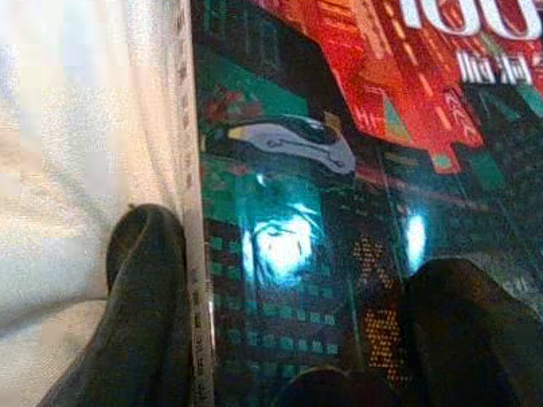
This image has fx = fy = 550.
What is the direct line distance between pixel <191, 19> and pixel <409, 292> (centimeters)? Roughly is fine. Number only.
7
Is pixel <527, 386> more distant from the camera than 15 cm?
No
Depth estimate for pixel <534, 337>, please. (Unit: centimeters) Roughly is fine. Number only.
7
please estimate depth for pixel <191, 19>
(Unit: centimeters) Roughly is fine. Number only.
11
